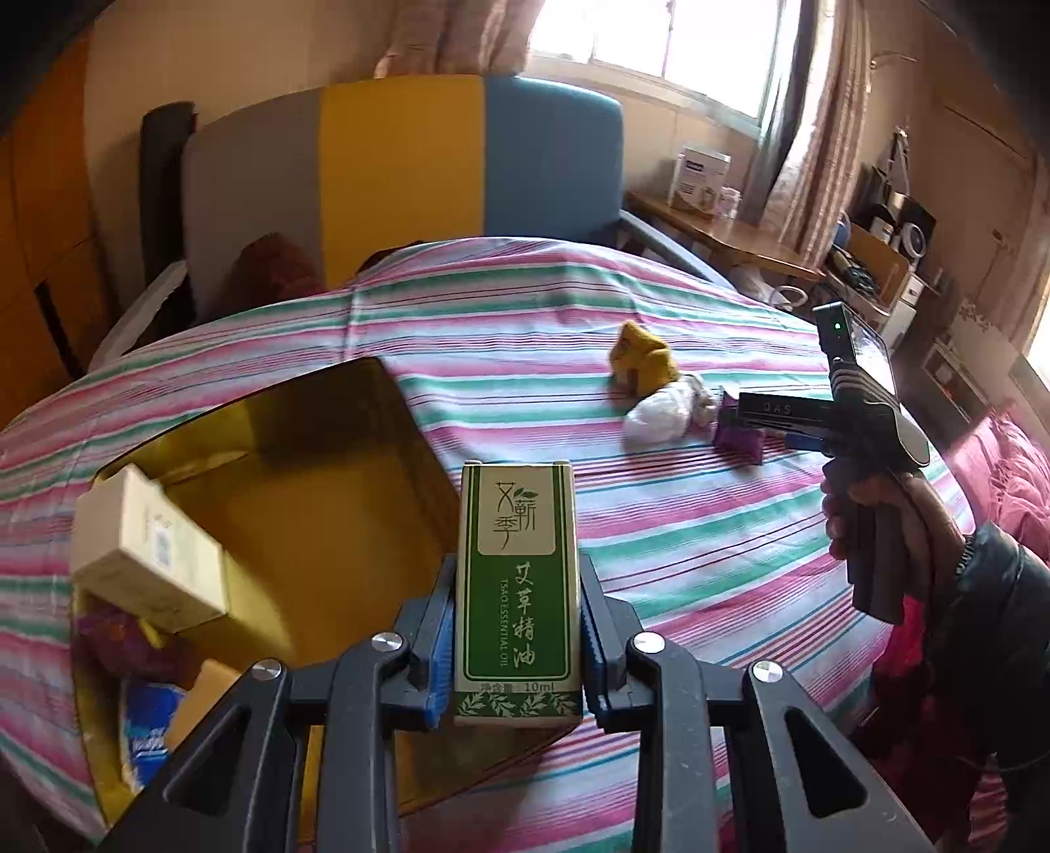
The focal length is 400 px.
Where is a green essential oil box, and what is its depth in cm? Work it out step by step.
Location: (516, 583)
Edge pixels: (456, 595), (579, 592)
Apparent span = sqrt((579 - 456)**2 + (595 - 592)**2) = 123 px
Actual span ~ 3.0 cm
Depth = focal length * actual span / apparent span = 400 * 3.0 / 123 = 9.8 cm
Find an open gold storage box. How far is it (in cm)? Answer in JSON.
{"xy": [289, 485], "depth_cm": 26.4}
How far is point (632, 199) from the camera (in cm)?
108.5
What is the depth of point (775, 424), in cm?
24.4
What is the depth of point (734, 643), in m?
0.217
